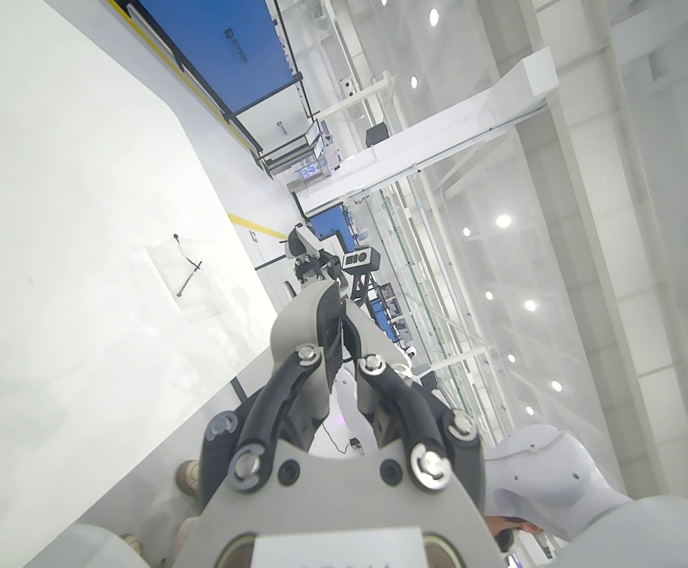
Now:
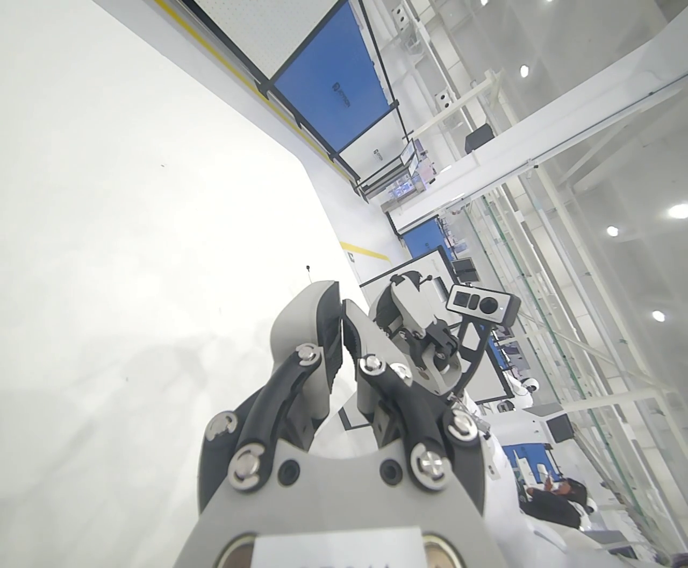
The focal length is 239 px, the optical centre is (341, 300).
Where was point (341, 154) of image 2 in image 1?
[238, 116]
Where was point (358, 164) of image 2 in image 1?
[260, 133]
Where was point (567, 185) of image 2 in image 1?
[440, 191]
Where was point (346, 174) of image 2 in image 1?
[246, 142]
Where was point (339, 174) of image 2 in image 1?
[237, 140]
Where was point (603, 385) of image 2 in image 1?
[457, 347]
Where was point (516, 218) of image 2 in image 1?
[405, 213]
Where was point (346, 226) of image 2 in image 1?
[247, 201]
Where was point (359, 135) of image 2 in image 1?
[261, 101]
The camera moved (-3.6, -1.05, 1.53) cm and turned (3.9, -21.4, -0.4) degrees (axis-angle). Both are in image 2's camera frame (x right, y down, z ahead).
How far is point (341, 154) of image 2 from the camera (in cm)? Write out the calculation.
In image 1: (238, 116)
Lens distortion: small
With the camera's turn undone = (238, 116) rotated by (-3.9, 21.4, 0.4) degrees = (336, 153)
Shift in x = 336 - 341 = -5 px, too small to triangulate
Estimated depth ~ 308.5 cm
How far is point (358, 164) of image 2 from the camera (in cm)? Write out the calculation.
In image 1: (260, 133)
Lens distortion: small
With the camera's turn undone = (260, 133) rotated by (-3.9, 21.4, 0.4) degrees = (355, 163)
Shift in x = 355 - 358 = -3 px, too small to triangulate
Estimated depth ~ 337.9 cm
